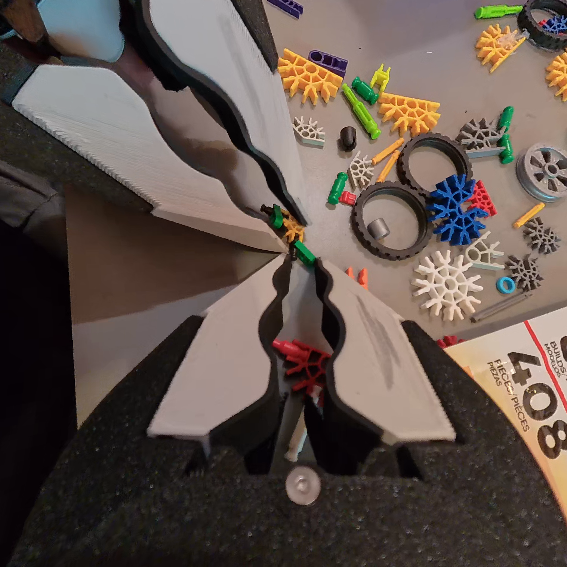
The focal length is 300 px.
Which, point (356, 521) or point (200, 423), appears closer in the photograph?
point (356, 521)

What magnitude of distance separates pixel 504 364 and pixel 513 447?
0.318ft

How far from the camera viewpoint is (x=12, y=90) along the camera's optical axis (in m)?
0.08

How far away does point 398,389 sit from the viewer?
0.07m

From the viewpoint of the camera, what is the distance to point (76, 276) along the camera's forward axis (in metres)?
0.14

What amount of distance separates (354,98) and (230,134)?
0.10 metres

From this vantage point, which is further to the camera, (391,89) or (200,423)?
(391,89)

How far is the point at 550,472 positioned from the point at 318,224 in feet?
0.52

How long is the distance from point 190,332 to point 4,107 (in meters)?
0.07

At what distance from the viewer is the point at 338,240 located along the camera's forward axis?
0.522 ft

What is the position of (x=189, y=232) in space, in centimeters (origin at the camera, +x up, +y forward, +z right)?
(2.5, 15.3, -4.6)

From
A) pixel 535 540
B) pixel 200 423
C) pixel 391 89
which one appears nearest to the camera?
pixel 535 540

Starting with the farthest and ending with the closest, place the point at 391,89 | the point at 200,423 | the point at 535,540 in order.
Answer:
the point at 391,89, the point at 200,423, the point at 535,540

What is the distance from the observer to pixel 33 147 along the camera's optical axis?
0.09m

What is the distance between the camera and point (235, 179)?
0.16 m

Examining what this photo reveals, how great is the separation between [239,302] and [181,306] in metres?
0.05

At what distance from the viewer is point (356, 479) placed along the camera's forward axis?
50 mm

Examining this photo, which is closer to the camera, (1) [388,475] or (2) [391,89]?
(1) [388,475]

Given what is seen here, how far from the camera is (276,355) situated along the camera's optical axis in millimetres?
141

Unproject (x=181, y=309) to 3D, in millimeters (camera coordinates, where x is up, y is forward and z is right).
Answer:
(-12, 144, -47)

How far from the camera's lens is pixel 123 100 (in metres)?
0.09

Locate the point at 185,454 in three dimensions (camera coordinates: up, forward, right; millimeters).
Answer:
(-34, 60, -19)

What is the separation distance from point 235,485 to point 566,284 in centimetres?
21.1
